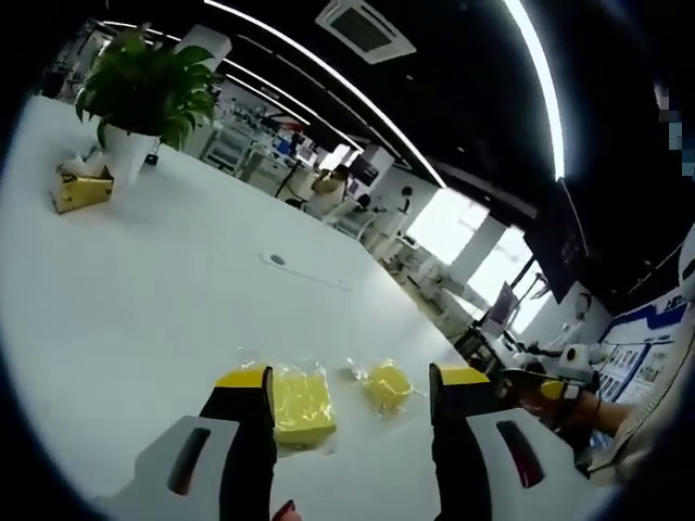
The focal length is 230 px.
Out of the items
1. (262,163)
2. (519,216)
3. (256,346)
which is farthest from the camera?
(519,216)

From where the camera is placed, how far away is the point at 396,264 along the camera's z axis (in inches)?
196.06

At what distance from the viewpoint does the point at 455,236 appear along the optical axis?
521.0cm

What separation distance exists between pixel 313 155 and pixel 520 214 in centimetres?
419.8

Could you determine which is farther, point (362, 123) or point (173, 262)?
point (362, 123)

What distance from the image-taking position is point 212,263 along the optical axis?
0.357m

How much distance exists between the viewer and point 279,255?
56.3 centimetres

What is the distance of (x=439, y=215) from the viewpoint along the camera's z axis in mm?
5645

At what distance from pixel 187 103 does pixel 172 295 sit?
15.41 inches

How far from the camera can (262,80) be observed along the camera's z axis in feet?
14.213

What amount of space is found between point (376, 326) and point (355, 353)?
167 mm

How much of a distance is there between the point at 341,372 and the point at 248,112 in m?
6.426

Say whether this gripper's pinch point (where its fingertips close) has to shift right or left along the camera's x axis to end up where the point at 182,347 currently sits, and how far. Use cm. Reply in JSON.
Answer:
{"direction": "left", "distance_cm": 19.0}

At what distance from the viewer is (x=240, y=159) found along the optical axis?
2.574 meters

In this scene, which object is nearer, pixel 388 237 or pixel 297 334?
pixel 297 334

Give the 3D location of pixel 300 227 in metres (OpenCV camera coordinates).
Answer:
(-0.204, -0.129, 0.883)

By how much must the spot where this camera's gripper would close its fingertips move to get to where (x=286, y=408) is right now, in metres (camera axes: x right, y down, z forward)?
(-0.062, 0.095, 0.060)

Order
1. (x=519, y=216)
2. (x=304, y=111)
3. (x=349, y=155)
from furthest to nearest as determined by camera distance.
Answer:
(x=349, y=155) → (x=304, y=111) → (x=519, y=216)

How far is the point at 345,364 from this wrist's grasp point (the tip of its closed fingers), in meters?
0.279

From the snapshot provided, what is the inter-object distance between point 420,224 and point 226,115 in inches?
225.44

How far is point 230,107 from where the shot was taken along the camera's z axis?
416.7 centimetres

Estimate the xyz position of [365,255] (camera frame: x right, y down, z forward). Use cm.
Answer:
(6.9, -2.4, 119.4)

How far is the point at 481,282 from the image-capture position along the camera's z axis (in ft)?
14.691

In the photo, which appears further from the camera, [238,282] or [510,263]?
[510,263]

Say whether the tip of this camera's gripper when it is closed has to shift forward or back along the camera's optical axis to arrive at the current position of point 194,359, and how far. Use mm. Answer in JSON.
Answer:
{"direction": "forward", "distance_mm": 72}

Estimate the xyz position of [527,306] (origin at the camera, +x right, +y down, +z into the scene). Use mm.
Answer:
(3506, 928, 3560)

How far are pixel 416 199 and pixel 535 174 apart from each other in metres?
3.904
